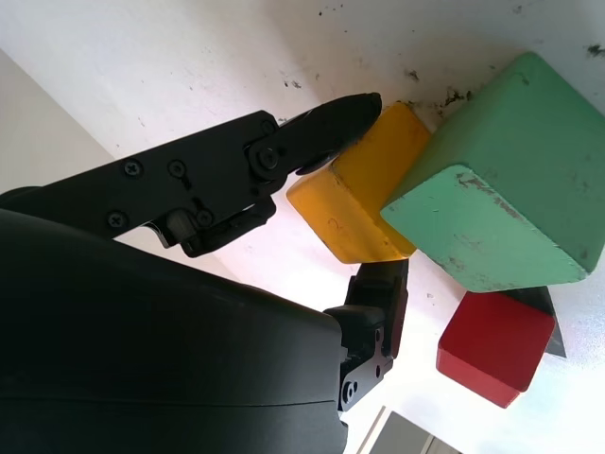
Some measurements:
Report the point-to-point distance between the surface at column 188, row 113 and the surface at column 77, row 166. No need to be exact. Tell me briefly. About 41 centimetres apart.
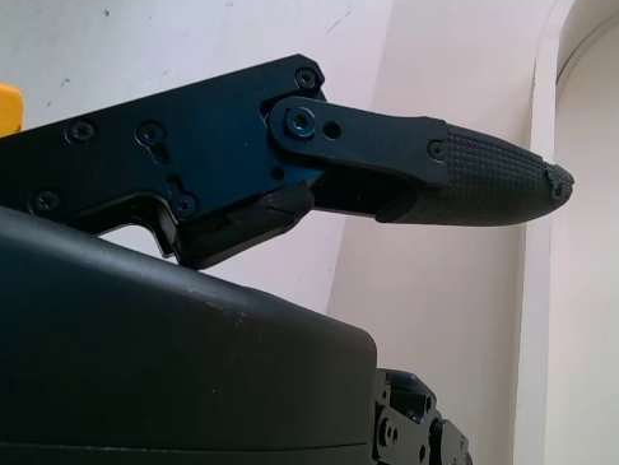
Report the point-to-point distance between the surface at column 548, row 229 and the surface at column 512, row 353. No need to be exact. Tell me briefly. About 18 centimetres apart.
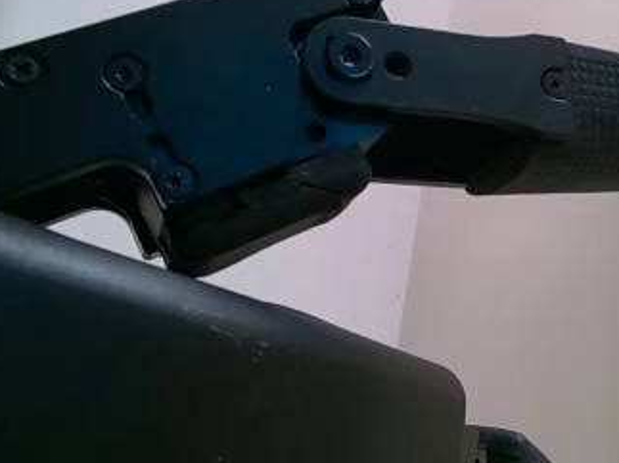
Report the point-to-point distance between the surface at column 41, row 33 and the surface at column 250, row 39. No need to be exact. Tell me briefly. About 21 centimetres apart.
